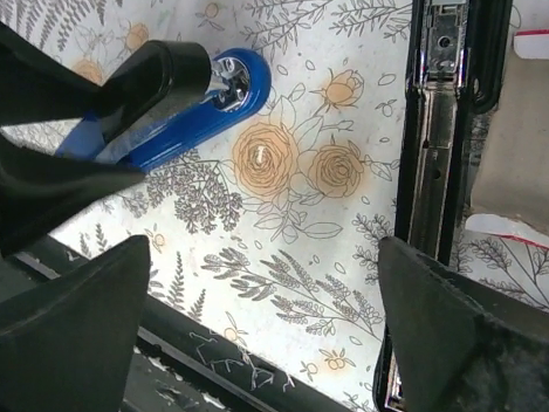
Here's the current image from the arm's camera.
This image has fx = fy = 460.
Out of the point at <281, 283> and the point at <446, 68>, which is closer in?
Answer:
The point at <446, 68>
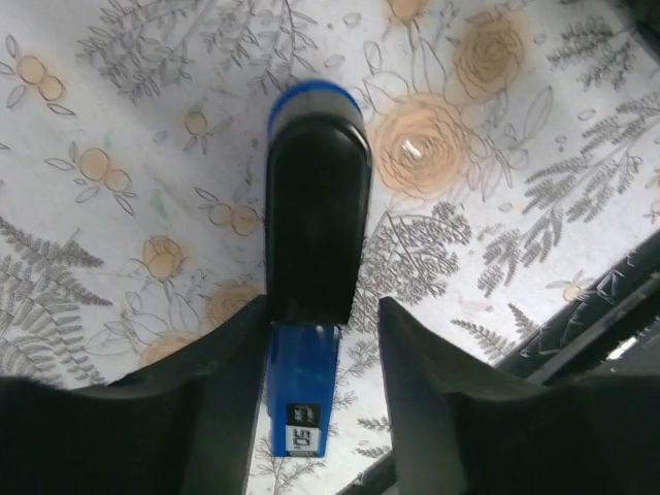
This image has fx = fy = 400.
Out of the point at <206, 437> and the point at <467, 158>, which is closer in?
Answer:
The point at <206, 437>
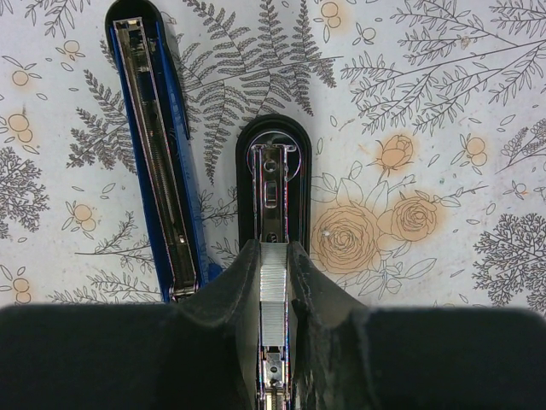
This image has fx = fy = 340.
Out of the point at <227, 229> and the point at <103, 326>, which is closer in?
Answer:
The point at <103, 326>
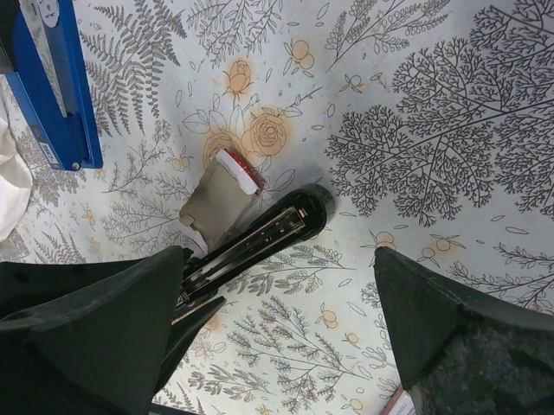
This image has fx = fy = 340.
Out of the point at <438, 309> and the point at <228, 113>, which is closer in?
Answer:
The point at <438, 309>
